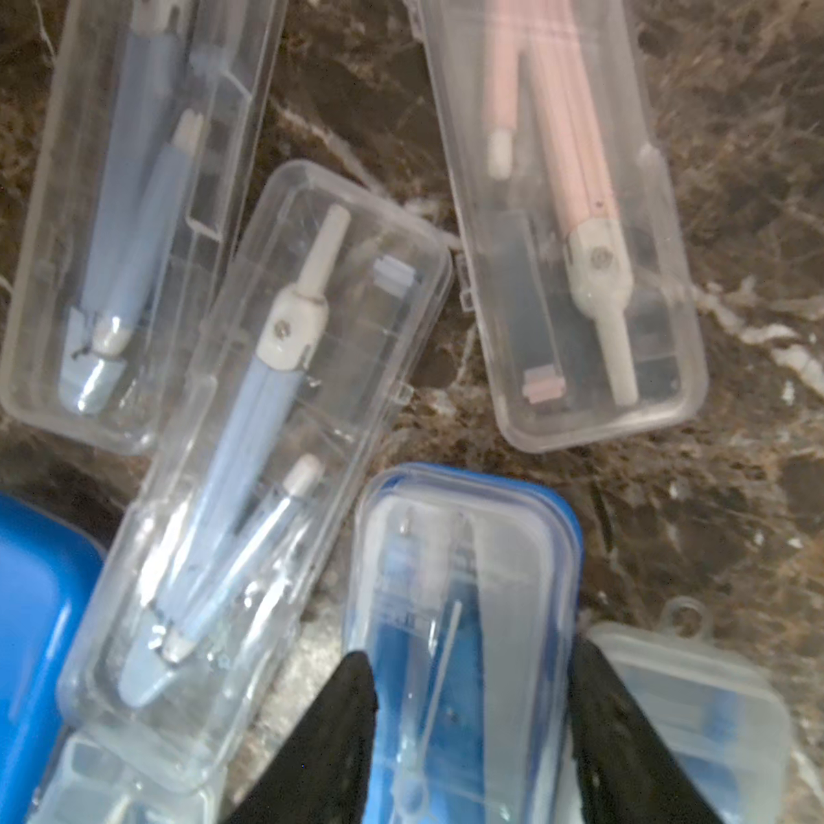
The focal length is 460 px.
Prompt: Is the case at 163,66 left or right of the robot hand?
Response: Left.

Prompt: How far forward is the case at 163,66, measured from the fingertips along where the gripper points? Roughly is fine.
Response: Around 7 cm.

